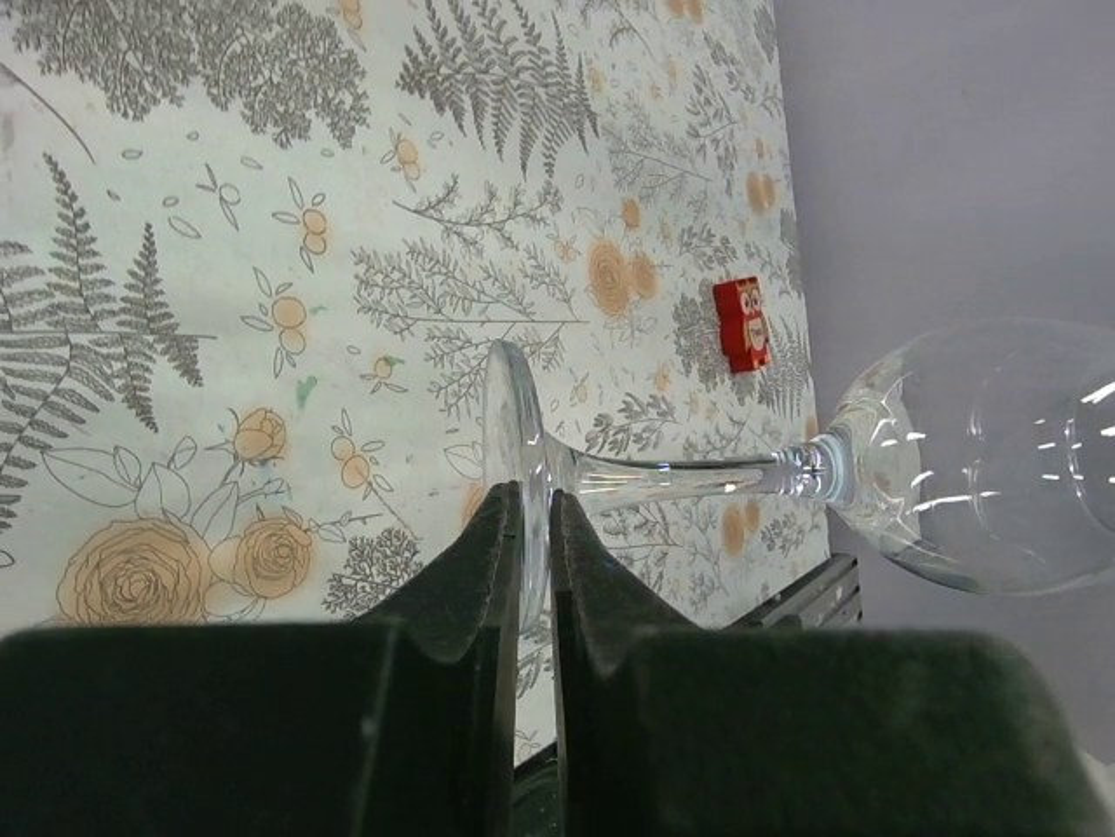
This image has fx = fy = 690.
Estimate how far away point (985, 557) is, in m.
0.165
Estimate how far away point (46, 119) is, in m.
0.182
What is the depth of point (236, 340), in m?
0.219
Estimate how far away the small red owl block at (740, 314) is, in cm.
51.2
